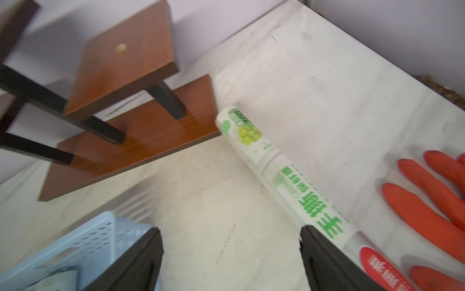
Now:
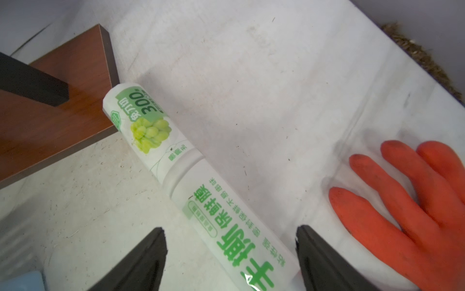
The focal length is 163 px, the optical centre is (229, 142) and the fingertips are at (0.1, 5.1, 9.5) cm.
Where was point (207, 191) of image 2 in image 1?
[290, 169]
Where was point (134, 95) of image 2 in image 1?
[238, 112]
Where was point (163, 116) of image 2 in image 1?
[255, 126]
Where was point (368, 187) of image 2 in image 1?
[416, 186]
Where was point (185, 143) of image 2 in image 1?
[271, 142]
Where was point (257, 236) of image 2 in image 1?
[327, 201]
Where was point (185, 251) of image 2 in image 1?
[262, 223]
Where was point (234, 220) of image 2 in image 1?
[310, 189]
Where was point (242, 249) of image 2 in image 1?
[317, 206]
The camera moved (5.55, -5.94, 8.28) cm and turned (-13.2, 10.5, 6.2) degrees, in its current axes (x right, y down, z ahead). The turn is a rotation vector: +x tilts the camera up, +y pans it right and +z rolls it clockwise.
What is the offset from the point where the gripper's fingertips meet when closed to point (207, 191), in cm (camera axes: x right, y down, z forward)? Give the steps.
In image 1: (290, 169)
Lens distortion: small
With the camera's turn undone = (290, 169) rotated by (13.2, -10.5, -6.2) degrees = (258, 126)
Parallax in y = 126 - 191 = -65 px
Pixels from centre = 126 - 142 = -16 px
Depth = (focal length × move down - pixels from centre × move ahead) / parallax = (163 × (-5.94) - (-16) × 8.28) / (-65) = (-968.22 - (-132.48)) / (-65) = -835.74 / (-65) = 12.9 cm
Right of the camera ≈ -1.7 cm
Down from the camera ≈ 3.6 cm
Offset = (right, down, depth) - fingertips = (-1.7, 3.6, 12.9) - (0.1, 5.1, 9.5) = (-1.8, -1.5, 3.4) cm
Is that point where the fingertips would close? no
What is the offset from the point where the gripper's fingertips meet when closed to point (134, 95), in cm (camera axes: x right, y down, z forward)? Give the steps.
In image 1: (238, 112)
Lens distortion: small
With the camera's turn undone = (238, 112) rotated by (13.2, -10.5, -6.2) degrees = (202, 71)
Parallax in x = 202 - 134 = 68 px
Pixels from centre = 202 - 229 = -27 px
Depth = (focal length × move right - pixels from centre × move ahead) / parallax = (163 × 5.55 - (-27) × 8.28) / 68 = (904.65 - (-223.56)) / 68 = 1128.21 / 68 = 16.6 cm
Right of the camera ≈ -9.7 cm
Down from the camera ≈ -4.4 cm
Offset = (right, down, depth) - fingertips = (-9.7, -4.4, 16.6) - (0.1, 5.1, 9.5) = (-9.8, -9.5, 7.1) cm
Is that point where the fingertips would close? no
